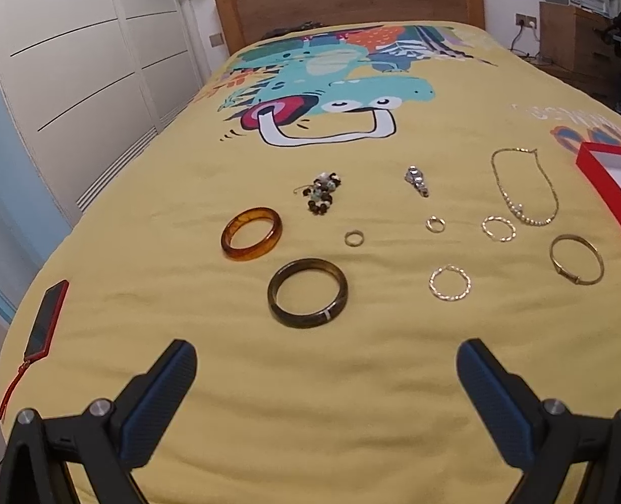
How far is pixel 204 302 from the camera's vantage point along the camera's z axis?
306 millimetres

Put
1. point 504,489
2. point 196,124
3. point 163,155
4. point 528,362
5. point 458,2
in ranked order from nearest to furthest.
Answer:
1. point 504,489
2. point 528,362
3. point 163,155
4. point 196,124
5. point 458,2

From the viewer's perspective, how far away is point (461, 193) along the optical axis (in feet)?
1.093

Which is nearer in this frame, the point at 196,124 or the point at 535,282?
the point at 535,282

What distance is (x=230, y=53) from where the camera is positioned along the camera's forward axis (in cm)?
157.8

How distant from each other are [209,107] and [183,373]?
37.45 inches

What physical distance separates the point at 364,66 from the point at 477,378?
1032 millimetres

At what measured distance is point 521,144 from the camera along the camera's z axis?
376mm

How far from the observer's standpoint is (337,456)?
0.182m

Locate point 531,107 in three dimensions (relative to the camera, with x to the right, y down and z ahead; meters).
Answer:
(0.474, -0.316, 0.488)

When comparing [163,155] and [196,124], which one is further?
[196,124]

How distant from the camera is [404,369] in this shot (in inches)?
8.44

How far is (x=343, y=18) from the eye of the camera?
1384mm

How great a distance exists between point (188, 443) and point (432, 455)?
0.186 meters

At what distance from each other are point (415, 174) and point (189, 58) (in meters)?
1.886

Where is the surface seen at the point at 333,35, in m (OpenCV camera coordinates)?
(0.093, -1.025, 1.203)

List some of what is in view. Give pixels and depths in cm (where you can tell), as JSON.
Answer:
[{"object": "dark bangle", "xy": [308, 292]}, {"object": "amber bangle", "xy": [250, 233]}, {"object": "red phone", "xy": [48, 319]}, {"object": "yellow bedspread", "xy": [331, 416], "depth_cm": 20.3}, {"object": "wooden headboard", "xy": [351, 3], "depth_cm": 131.2}, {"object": "bead bracelet", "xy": [323, 193]}]

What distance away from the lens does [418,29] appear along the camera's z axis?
3.610ft
